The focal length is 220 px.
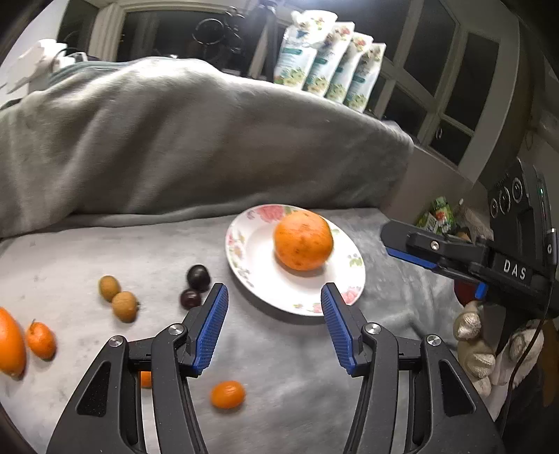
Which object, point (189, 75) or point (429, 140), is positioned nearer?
point (189, 75)

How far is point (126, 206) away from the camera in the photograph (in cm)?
24.9

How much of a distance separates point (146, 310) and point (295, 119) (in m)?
0.29

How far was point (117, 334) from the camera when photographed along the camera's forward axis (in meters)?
0.15

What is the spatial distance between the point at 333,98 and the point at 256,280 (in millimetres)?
466

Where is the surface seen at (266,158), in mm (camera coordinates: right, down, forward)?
(-13, -102, 285)

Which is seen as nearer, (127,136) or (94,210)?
(127,136)

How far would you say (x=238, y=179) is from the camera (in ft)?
0.96

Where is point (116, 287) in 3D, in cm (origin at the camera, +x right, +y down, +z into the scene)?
(-16.0, 5.6, 16.7)

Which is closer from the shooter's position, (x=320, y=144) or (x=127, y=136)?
(x=127, y=136)

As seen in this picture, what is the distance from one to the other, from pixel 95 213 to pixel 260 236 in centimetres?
24.7

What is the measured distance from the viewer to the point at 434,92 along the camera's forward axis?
3.800ft

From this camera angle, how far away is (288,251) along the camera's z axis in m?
0.24

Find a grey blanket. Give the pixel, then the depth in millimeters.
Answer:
[104,251], 202 millimeters

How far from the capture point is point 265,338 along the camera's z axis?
193mm

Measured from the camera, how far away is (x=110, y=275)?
0.610ft

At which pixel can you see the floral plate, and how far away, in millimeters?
(252,269), 237 millimeters

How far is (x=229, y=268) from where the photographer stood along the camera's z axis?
24.6cm

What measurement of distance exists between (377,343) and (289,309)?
5.29 inches
